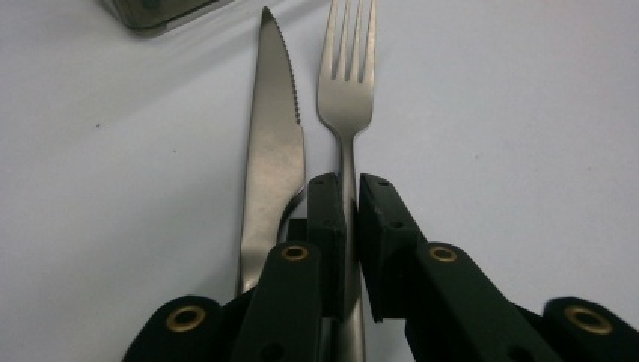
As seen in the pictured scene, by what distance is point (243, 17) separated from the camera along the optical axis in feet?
0.534

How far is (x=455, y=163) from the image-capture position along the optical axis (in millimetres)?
136

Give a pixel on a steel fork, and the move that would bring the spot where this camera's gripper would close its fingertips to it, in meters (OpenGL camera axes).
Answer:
(347,98), offset (0.001, 0.040, -0.016)

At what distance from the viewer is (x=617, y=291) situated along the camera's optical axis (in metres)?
0.117

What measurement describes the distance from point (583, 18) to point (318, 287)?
9.13 inches

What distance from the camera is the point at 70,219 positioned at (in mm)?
111

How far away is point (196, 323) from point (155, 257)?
6.3 centimetres

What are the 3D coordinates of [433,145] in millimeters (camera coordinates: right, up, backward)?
(48, 15, -139)

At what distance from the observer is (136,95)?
0.136 meters

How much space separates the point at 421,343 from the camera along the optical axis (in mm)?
67

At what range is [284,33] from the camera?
160mm

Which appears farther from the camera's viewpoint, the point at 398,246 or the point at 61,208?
the point at 61,208

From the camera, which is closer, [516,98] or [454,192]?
[454,192]

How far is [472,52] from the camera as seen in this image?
168 millimetres

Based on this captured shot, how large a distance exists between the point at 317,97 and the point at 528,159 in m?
0.095

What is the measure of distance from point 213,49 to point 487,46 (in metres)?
0.139

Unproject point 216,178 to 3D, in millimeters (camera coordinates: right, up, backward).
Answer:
(-39, 1, -123)

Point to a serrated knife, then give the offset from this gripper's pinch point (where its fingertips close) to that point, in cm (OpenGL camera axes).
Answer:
(273, 151), offset (-2.7, 1.8, -0.9)

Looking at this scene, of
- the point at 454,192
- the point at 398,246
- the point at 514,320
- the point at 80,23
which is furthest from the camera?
the point at 80,23
